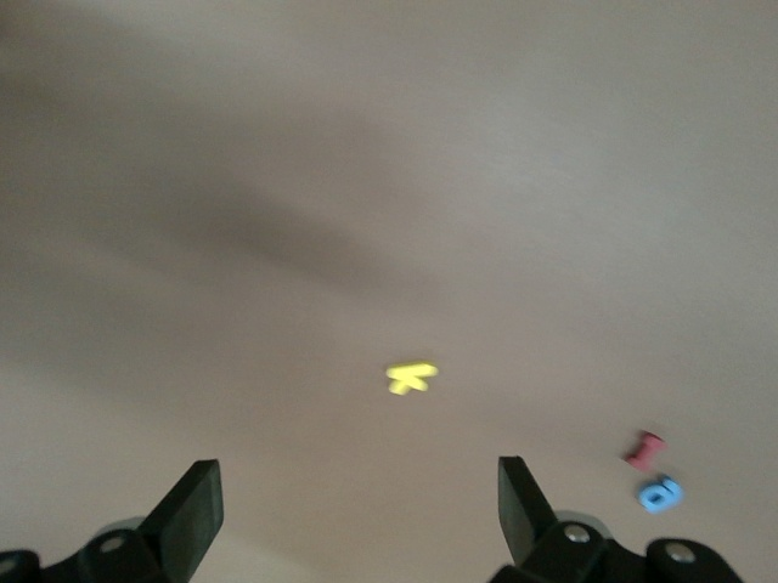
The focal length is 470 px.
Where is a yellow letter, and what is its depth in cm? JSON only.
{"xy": [411, 379], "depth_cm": 36.9}
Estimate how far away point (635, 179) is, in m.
0.327
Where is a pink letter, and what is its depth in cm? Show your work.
Position in the image: (644, 450)
Opposite edges: (633, 467), (655, 434)
Apparent size = √((655 - 633)² + (467 - 434)²) = 40 px
True size ≈ 3.4 cm
Depth = focal length × true size / apparent size = 470 × 3.4 / 40 = 40.0 cm
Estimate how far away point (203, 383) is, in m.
0.376
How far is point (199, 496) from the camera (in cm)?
13.2
